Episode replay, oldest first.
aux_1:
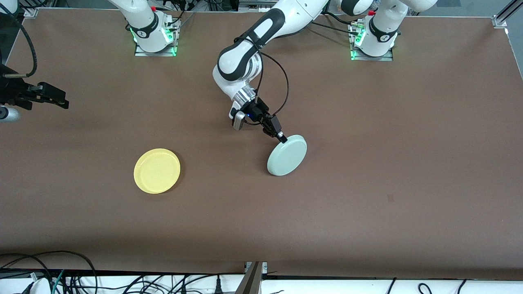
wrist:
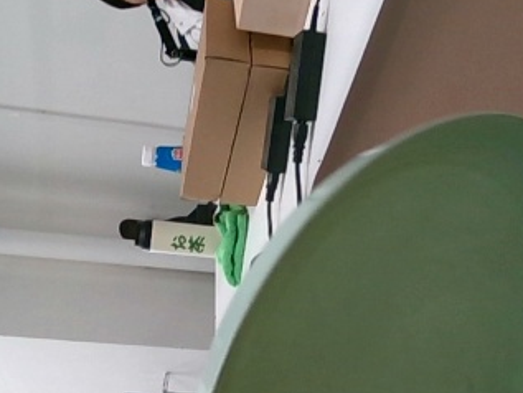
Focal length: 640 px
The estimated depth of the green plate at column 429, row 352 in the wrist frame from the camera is 19.6cm.
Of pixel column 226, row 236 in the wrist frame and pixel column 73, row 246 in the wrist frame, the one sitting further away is pixel column 73, row 246 in the wrist frame.
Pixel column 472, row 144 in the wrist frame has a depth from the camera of 17.6cm.
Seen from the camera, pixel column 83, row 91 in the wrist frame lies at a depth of 263.6cm.
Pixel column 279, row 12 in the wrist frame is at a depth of 89.6cm.
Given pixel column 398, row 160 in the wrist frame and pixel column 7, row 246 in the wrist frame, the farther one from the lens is pixel column 7, row 246 in the wrist frame.
